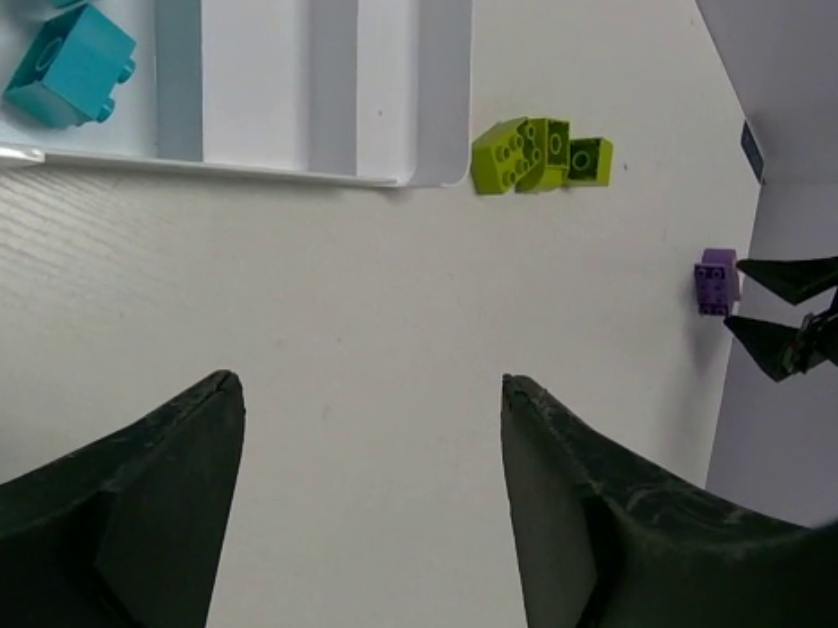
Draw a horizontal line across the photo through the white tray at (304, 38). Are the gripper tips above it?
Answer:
no
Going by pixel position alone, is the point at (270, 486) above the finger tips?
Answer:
no
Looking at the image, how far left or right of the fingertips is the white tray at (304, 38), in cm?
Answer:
3.9cm to the left
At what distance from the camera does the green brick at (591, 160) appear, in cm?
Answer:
50.3cm
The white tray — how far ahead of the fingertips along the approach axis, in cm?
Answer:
22.2cm
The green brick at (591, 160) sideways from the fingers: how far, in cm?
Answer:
14.3cm to the right
